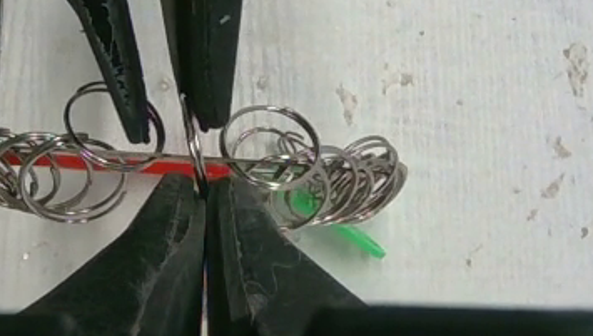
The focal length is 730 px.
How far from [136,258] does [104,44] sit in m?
0.045

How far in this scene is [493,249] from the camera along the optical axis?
28.4cm

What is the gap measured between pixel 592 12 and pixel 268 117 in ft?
0.479

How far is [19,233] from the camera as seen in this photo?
0.239m

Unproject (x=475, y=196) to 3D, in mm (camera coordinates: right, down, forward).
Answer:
(66, 10, 285)

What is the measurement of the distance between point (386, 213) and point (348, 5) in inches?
3.14

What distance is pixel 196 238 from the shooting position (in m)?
0.113

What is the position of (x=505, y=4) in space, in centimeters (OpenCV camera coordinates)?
(8.3, -6.6, 29.8)

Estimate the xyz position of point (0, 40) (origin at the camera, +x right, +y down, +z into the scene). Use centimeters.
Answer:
(-10.4, -4.4, 24.3)

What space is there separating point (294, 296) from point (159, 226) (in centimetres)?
3.2

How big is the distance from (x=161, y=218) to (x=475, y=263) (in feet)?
0.625

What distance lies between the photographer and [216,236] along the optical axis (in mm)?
112

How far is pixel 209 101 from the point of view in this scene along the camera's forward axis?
0.462 feet

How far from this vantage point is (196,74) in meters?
0.136

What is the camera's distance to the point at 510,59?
0.295 m

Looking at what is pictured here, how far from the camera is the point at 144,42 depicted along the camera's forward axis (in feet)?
0.842

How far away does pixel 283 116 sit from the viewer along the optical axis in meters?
0.268
